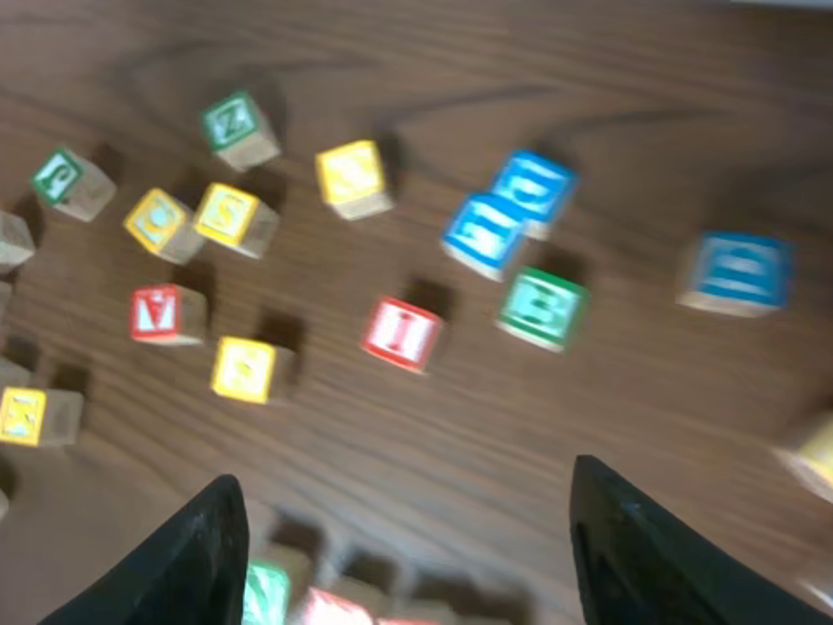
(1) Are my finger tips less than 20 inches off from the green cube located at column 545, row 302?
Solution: yes
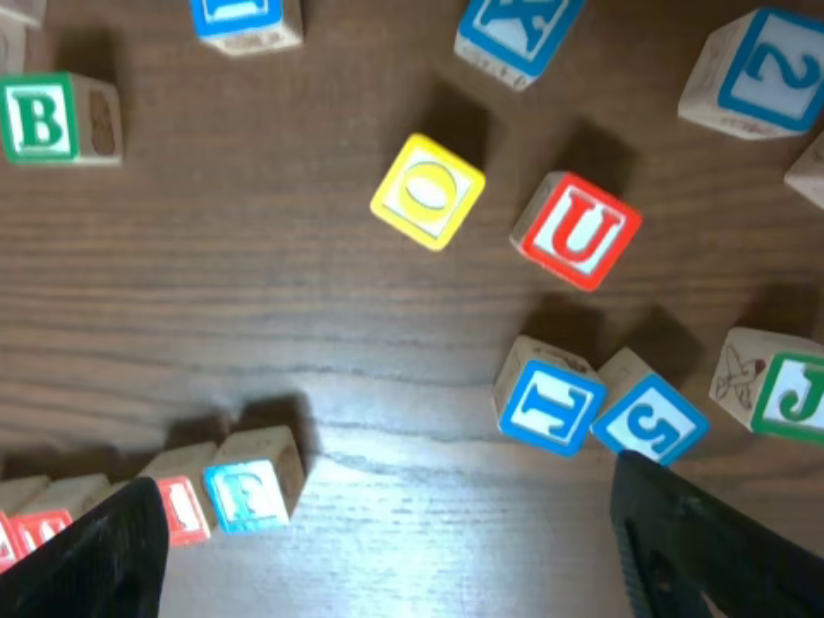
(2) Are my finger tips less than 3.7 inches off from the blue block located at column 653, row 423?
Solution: no
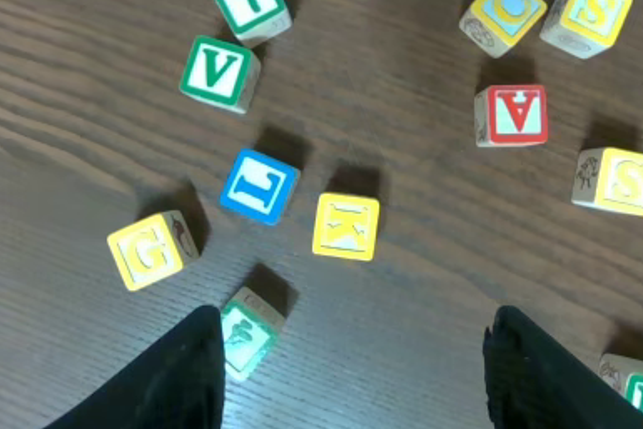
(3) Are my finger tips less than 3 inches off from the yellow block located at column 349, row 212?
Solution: no
